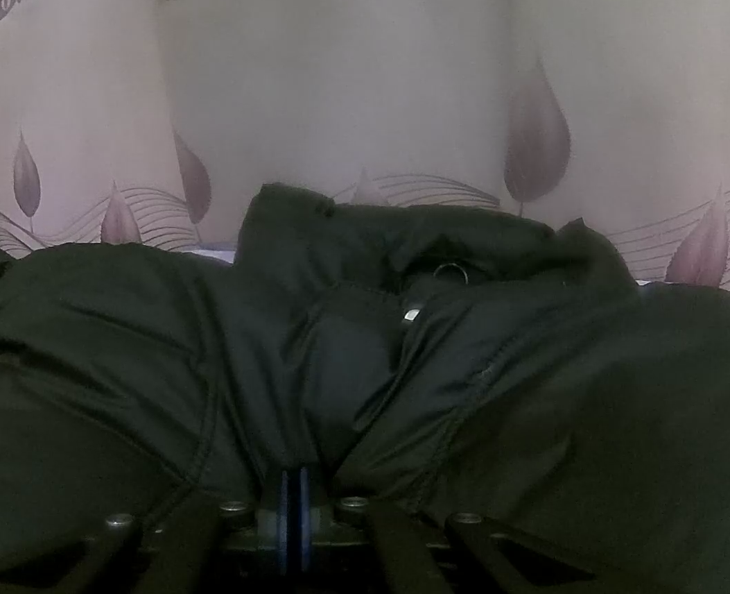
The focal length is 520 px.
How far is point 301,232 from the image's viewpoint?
10.96 inches

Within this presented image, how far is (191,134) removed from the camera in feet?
1.195

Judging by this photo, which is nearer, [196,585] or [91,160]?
[196,585]

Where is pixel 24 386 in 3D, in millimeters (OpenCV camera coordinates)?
(-117, 28, 150)

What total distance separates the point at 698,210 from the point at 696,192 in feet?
0.042

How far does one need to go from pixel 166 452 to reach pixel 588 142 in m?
0.289

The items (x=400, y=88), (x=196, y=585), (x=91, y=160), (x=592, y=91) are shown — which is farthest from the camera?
(x=91, y=160)

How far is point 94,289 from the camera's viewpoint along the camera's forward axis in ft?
0.601

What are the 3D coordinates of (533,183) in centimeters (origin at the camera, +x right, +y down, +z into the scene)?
(11.0, -7.5, 32.1)

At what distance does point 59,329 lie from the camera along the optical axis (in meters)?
0.168

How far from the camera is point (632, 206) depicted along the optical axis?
0.307 meters

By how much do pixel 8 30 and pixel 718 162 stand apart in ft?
2.045

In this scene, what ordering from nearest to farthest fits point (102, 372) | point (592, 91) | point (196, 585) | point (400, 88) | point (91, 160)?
point (196, 585) → point (102, 372) → point (592, 91) → point (400, 88) → point (91, 160)

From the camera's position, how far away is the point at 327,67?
1.084 feet

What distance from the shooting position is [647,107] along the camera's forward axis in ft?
0.892

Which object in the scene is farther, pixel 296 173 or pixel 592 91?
pixel 296 173

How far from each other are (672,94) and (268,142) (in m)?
0.278

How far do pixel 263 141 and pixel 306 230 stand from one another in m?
0.119

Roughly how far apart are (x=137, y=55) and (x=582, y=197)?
361mm

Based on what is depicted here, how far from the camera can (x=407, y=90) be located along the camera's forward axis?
330mm

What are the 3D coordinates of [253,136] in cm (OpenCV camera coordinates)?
(-7.8, -11.9, 36.1)

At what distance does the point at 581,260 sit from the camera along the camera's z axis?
24.6cm
